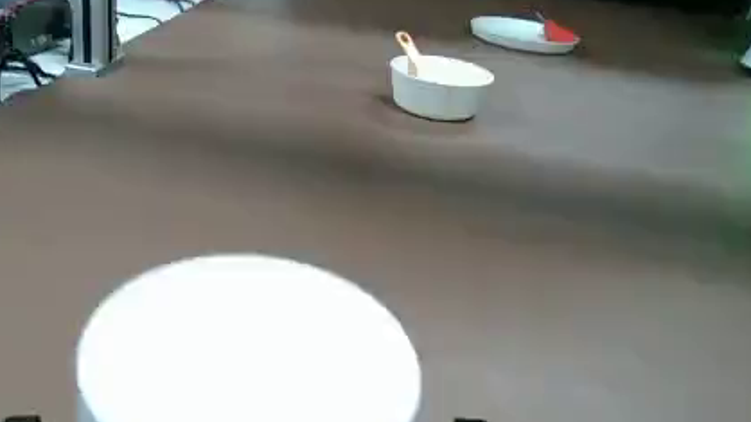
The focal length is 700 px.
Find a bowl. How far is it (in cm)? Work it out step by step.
Pixel: (448, 92)
Opposite edges: (392, 88), (487, 88)
Size in the image = 487 − 392 = 95 px
Physical size ≈ 10.5 cm
Depth = focal length × physical size / size in the image = 700 × 10.5 / 95 = 77.4 cm
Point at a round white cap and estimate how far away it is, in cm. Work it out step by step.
Pixel: (239, 370)
Opposite edges: (78, 372), (419, 372)
Size in the image = 419 − 78 = 341 px
Physical size ≈ 5.6 cm
Depth = focal length × physical size / size in the image = 700 × 5.6 / 341 = 11.5 cm
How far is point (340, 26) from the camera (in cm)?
116.1
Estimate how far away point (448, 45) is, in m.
1.114
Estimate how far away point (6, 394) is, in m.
0.348
